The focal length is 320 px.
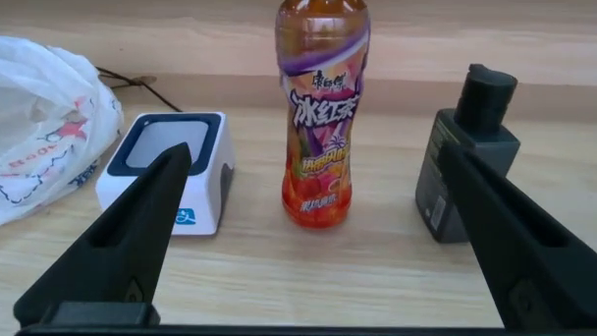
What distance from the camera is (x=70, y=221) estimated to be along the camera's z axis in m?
0.30

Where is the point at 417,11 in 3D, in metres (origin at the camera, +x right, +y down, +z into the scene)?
(0.189, -0.249, 0.507)

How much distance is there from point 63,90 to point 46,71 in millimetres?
32

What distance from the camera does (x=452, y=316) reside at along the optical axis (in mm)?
232

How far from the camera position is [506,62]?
54.6 centimetres

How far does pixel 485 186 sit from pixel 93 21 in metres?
0.69

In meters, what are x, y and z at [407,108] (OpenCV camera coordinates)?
(0.167, -0.091, 0.490)

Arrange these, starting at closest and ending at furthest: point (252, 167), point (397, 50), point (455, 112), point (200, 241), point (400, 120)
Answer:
point (455, 112)
point (200, 241)
point (252, 167)
point (400, 120)
point (397, 50)

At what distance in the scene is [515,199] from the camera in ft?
0.29

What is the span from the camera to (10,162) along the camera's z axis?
381 millimetres

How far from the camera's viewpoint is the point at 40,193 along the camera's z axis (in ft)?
0.98

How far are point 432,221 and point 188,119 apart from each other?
253 mm

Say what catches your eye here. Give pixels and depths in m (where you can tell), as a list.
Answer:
- tea bottle (320, 105): 0.212 m
- dark pump bottle (435, 178)
- white scanner (204, 202): 0.262 m
- shopping bag (34, 126): 0.449 m

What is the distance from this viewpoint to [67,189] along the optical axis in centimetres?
32.3

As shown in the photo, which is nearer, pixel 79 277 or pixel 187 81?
pixel 79 277

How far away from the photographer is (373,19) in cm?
52.3

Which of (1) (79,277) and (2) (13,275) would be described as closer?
(1) (79,277)
